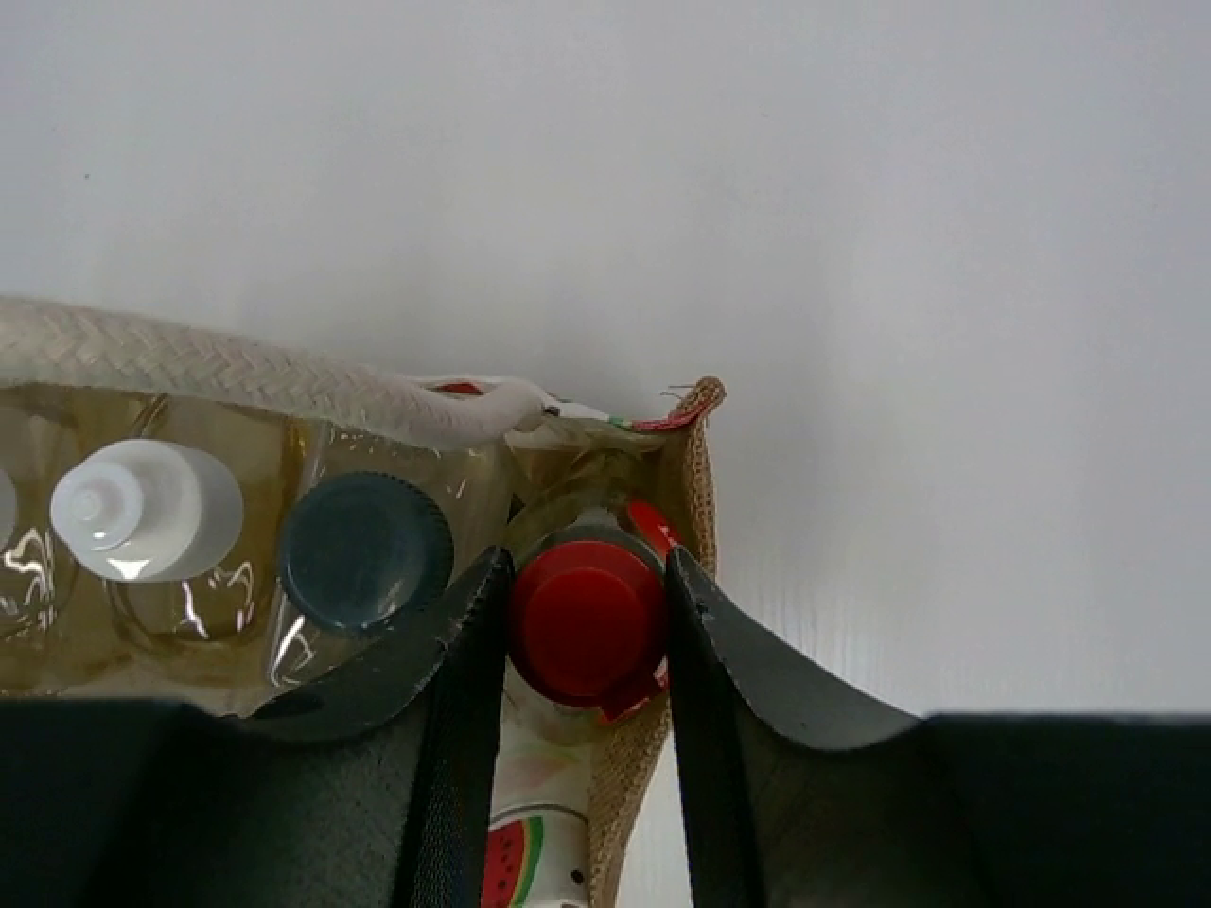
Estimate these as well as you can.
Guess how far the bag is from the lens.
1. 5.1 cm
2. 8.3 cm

2. 8.3 cm

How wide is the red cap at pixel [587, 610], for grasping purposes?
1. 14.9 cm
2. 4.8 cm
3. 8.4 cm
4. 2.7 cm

4. 2.7 cm

